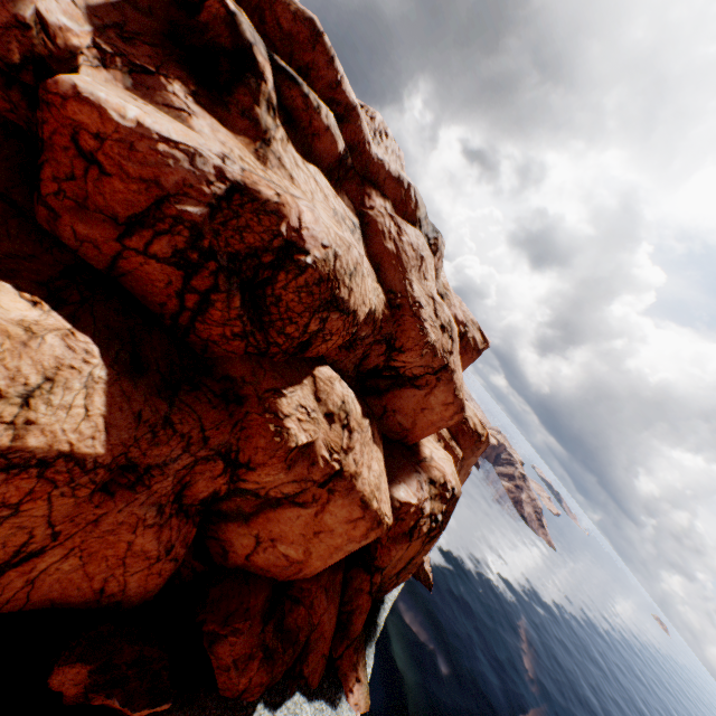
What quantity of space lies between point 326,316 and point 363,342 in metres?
7.70

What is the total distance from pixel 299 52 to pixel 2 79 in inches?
720

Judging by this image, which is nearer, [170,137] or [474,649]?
[170,137]

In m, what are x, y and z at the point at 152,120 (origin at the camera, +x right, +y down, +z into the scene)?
(-8.83, -10.22, 15.39)

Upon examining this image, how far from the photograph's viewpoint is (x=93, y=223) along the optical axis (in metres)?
15.4

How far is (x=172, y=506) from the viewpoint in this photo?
18.6m

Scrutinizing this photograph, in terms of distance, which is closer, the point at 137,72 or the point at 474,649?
the point at 137,72

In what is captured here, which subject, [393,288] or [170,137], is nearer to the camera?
[170,137]

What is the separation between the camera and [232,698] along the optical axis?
21719mm

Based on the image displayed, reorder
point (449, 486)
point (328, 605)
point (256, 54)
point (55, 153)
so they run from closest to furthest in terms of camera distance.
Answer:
point (55, 153) → point (256, 54) → point (328, 605) → point (449, 486)

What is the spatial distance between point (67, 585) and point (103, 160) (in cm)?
1939

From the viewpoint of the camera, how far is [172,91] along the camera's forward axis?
18.2 meters

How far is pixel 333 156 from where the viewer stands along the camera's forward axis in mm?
27109

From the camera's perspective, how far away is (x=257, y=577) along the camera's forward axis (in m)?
25.4

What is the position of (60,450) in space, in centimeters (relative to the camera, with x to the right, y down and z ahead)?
(-995, 309, 1199)

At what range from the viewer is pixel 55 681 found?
15500 mm

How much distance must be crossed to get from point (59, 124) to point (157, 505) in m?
16.8

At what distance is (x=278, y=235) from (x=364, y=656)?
3627cm

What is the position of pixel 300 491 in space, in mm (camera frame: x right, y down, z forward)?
(-3717, 8624, 23094)

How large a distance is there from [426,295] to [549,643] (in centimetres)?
8295

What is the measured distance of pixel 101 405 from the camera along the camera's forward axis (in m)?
13.3

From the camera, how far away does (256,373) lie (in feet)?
66.3

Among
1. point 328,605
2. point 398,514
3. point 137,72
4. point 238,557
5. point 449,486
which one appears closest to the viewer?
point 137,72
